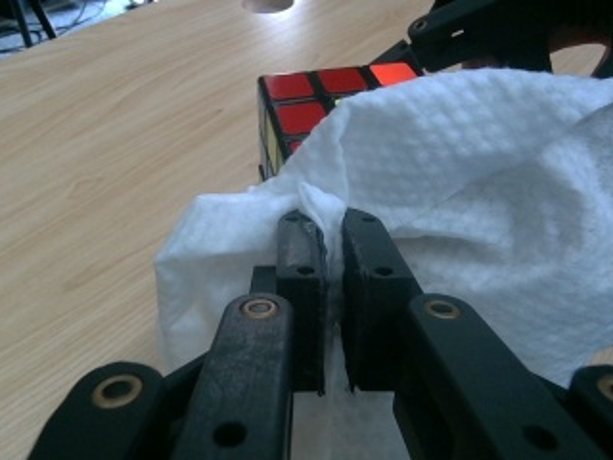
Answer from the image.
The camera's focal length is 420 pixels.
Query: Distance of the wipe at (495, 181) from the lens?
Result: 9.9 cm
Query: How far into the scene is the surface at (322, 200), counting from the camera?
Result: 9.8 cm
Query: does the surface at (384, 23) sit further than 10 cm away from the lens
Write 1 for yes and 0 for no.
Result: 1
